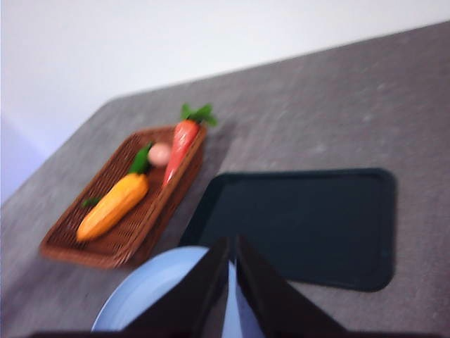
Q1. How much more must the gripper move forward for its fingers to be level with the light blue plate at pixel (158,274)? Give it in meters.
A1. about 0.228m

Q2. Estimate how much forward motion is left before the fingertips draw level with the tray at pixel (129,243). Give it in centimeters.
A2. about 23.7cm

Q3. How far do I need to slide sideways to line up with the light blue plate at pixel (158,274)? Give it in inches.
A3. 3.7in to the left

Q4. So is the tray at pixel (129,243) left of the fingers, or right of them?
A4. left

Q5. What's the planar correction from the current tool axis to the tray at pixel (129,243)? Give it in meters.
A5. 0.129m to the left / 0.163m down

